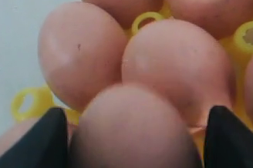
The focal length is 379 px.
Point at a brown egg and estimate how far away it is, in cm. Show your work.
Location: (136, 160)
Endpoints: (68, 158), (200, 158)
Size in pixels = 200 − 68 = 132 px
Physical size ≈ 3.8 cm
Depth = focal length × physical size ÷ size in pixels = 379 × 3.8 ÷ 132 = 10.9 cm
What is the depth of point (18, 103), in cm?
19.1
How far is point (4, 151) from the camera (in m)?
0.142
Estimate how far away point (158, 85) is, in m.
0.137
